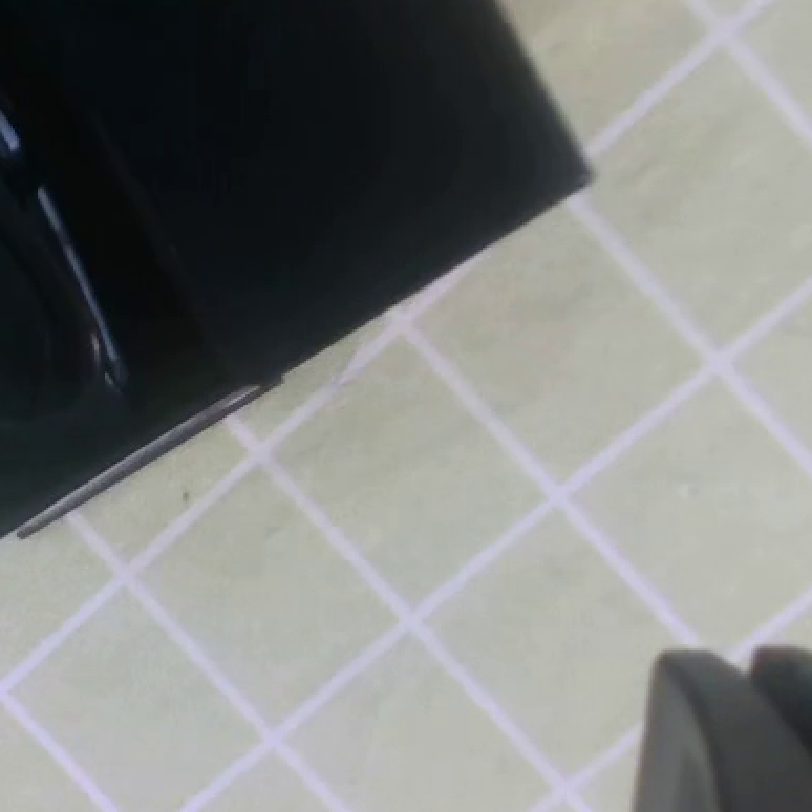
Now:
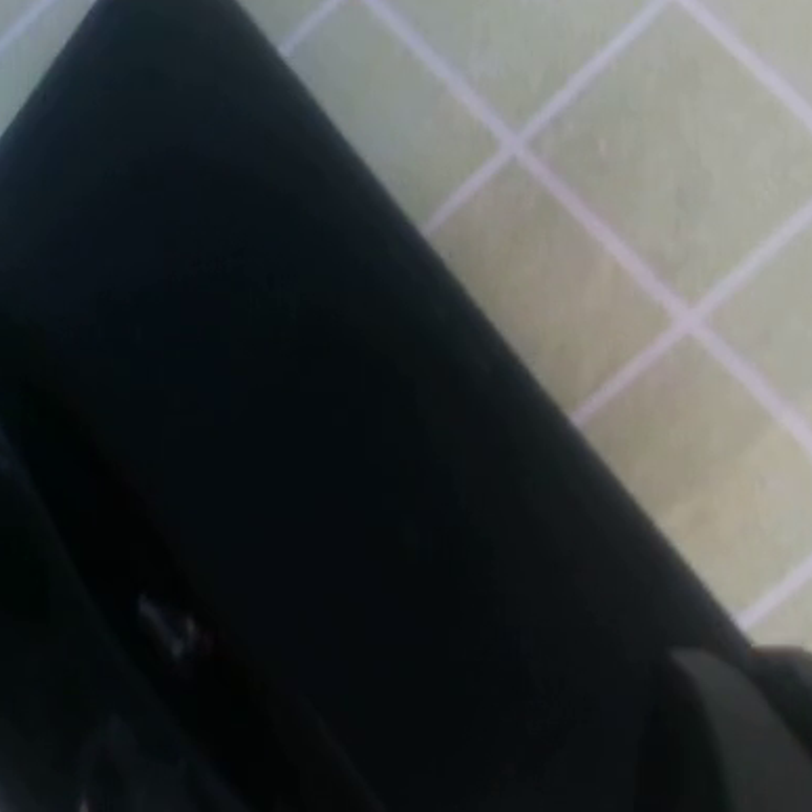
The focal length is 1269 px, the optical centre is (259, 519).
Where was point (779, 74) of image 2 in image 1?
out of view
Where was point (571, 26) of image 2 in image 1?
out of view
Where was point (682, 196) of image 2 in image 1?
out of view
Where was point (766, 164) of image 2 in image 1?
out of view
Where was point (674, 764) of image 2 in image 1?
on the gripper
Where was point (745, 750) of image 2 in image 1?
on the gripper
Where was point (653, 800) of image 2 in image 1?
on the gripper
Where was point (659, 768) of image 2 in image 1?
on the gripper
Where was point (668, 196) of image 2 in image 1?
out of view
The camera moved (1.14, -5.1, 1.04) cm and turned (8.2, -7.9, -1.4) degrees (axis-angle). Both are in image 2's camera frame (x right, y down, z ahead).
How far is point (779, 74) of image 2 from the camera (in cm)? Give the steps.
Same point in image 1: out of view, so can't triangulate
Depth by eye ≈ 23.2 cm
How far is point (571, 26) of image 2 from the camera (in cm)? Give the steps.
Same point in image 1: out of view, so can't triangulate
Depth by eye ≈ 24.2 cm
